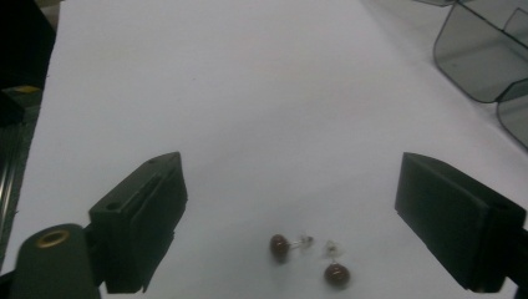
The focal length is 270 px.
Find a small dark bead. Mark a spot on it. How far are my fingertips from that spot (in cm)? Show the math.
Where the fingertips would meet: at (287, 167), depth ≈ 11.4 cm
Small dark bead: at (336, 273), depth ≈ 12.6 cm
Ahead = object depth - fingertip depth = 12.6 - 11.4 = 1.2 cm
Right of the fingertips ≈ 2.4 cm
Down from the fingertips ≈ 5.0 cm
Straight-line distance = √(ahead² + right² + down²) = √(1.2² + 2.4² + 5.0²) = 5.7 cm
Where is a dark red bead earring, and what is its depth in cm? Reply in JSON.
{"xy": [280, 246], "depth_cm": 12.7}
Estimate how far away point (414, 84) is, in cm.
19.2
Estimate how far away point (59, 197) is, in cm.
16.0
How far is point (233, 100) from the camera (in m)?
0.195
